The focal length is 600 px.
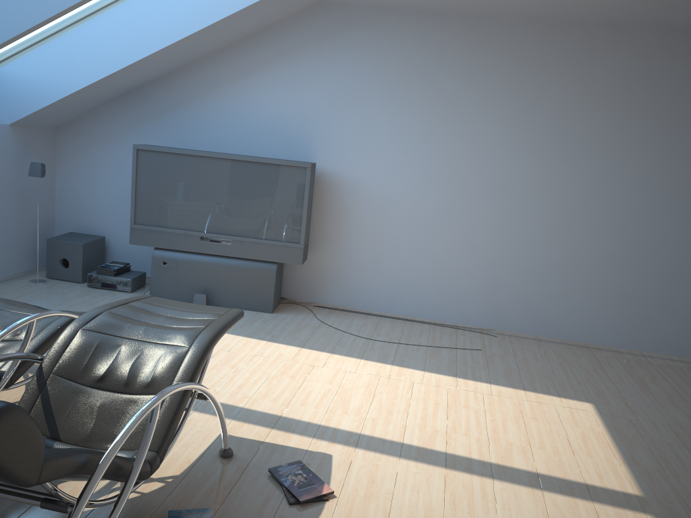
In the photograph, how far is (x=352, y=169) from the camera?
5.81 metres

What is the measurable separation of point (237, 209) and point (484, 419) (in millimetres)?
2990

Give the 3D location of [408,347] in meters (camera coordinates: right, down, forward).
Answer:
(0.54, 0.76, 5.14)

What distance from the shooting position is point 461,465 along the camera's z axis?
10.8ft

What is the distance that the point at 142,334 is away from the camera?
113 inches

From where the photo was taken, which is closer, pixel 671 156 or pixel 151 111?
pixel 671 156

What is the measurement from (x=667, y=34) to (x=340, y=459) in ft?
14.8

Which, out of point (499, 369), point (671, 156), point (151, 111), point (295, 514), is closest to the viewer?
point (295, 514)

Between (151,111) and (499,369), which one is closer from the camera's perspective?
(499,369)

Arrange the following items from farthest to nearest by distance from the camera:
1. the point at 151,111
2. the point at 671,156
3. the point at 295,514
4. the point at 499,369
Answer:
the point at 151,111, the point at 671,156, the point at 499,369, the point at 295,514

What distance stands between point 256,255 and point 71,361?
303 centimetres

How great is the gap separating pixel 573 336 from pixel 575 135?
74.0 inches

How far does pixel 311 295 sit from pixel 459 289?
1482mm

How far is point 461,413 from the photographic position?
3937 millimetres

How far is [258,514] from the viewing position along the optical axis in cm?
267

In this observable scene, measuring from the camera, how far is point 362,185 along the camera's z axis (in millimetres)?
5813

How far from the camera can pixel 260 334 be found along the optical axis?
16.7 feet

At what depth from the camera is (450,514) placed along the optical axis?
2.82m

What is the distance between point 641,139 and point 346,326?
10.2ft

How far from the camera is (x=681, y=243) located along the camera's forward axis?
5.39m

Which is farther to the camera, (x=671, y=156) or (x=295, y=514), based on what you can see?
(x=671, y=156)

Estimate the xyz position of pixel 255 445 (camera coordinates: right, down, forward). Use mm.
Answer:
(-491, 1017, 3261)

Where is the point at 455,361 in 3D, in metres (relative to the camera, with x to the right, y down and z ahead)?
(0.90, 0.84, 4.91)
